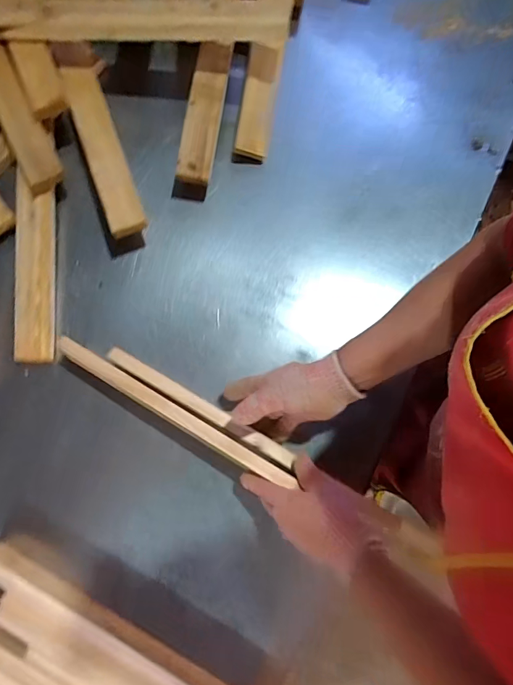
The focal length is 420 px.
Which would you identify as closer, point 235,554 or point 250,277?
point 235,554

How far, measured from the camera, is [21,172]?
0.631m

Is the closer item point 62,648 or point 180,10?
point 62,648

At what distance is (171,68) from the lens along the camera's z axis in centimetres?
76.3

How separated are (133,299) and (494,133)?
0.666 meters

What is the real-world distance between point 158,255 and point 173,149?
19.1 centimetres

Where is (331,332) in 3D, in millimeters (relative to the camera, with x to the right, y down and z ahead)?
(113, -15, 637)

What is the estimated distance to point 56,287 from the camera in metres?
0.631

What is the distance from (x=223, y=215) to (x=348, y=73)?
342mm

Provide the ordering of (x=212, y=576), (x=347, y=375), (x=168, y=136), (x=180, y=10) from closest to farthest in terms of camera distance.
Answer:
(x=347, y=375)
(x=212, y=576)
(x=180, y=10)
(x=168, y=136)

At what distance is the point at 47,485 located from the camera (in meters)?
0.592

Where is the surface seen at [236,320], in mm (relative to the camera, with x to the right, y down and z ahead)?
(-31, -34, 647)

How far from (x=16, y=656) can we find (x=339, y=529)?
0.429 metres

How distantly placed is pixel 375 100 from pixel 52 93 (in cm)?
52.8

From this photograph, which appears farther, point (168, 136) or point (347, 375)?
point (168, 136)

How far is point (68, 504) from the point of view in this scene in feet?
1.921

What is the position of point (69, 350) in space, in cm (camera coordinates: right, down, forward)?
(-25.6, 1.1, 57.2)

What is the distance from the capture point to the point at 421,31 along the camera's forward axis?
76.4 cm

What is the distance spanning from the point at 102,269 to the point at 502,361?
0.566m

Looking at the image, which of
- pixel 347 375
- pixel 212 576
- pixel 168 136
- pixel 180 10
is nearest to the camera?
pixel 347 375

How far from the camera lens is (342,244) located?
26.33 inches

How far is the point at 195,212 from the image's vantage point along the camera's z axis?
68.6 cm

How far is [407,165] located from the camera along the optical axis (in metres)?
0.716
